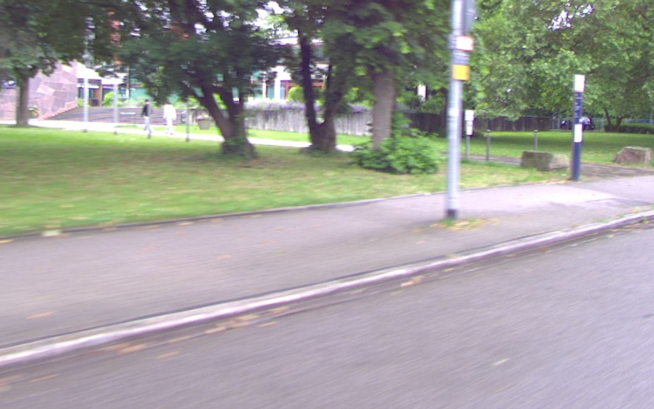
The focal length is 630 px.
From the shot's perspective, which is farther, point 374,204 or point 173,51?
point 173,51

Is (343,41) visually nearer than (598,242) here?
No

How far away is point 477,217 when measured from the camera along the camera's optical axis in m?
9.51

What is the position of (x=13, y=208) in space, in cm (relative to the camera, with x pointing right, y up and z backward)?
(-394, -6, -772)

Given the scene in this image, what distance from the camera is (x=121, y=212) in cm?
793

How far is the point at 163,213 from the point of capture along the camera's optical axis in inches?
321

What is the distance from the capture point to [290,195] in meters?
10.2

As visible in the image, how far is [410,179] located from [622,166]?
36.2ft

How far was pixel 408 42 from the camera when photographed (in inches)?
546

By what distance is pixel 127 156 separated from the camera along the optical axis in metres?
15.7

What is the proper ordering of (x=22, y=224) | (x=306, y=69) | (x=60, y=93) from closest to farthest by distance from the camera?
(x=22, y=224) < (x=306, y=69) < (x=60, y=93)

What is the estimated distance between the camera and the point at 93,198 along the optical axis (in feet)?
28.4

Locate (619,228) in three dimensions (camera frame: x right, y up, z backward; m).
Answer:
(4.58, -0.33, -10.44)

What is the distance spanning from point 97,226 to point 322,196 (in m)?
4.04

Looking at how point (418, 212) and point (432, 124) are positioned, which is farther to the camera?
point (432, 124)

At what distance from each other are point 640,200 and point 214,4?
10.0 metres

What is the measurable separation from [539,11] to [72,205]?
24684 mm

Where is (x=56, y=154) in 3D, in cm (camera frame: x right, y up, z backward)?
(-674, 118, -1524)

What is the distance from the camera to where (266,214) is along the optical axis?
9124 millimetres

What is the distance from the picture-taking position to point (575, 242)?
30.8 ft

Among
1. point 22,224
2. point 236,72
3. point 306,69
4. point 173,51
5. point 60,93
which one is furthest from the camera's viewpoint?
point 60,93

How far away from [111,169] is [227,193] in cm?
402

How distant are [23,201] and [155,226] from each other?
1890mm
